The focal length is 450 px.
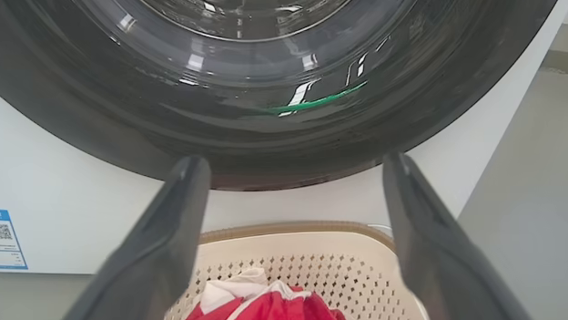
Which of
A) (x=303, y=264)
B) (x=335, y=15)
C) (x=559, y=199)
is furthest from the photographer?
(x=559, y=199)

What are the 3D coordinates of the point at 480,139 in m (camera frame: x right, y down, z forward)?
(0.196, -0.022, 0.445)

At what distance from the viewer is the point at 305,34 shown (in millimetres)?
396

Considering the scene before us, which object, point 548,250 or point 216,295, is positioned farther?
point 548,250

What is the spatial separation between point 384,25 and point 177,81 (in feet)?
0.606

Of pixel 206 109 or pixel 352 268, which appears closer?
pixel 206 109

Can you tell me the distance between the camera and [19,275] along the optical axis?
0.519 meters

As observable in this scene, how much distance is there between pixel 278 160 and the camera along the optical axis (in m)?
0.419

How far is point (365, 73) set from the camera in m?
0.383

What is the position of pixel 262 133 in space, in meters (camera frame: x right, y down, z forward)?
(-0.020, -0.025, 0.404)

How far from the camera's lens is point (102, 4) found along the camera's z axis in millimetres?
345

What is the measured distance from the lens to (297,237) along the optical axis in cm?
51.6

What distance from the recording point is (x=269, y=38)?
39.9 cm

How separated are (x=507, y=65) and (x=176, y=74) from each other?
27.7 centimetres

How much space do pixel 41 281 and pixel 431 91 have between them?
1.517 ft

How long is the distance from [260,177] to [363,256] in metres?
0.175

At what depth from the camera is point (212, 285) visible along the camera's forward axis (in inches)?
18.77

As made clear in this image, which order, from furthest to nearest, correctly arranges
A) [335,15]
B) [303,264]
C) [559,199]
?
[559,199] > [303,264] > [335,15]

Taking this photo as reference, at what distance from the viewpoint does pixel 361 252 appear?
1.731ft

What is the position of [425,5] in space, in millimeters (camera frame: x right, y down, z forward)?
(115, -125, 347)

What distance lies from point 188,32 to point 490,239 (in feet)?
1.820

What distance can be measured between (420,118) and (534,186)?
549 mm

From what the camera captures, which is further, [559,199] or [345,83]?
[559,199]
